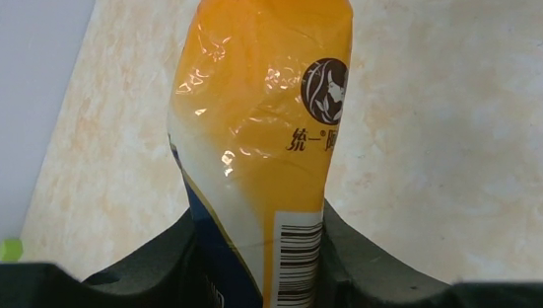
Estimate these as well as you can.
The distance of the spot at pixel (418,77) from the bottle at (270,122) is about 229mm.
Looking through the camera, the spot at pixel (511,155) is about 240mm away.
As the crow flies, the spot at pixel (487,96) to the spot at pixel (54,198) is 570mm.
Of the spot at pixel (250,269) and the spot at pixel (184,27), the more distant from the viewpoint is the spot at pixel (184,27).
